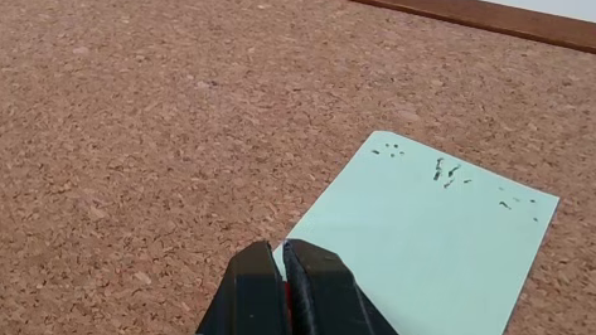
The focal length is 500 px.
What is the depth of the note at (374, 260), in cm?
10.9
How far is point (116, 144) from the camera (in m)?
0.147
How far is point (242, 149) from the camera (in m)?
0.143
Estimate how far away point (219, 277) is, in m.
0.114
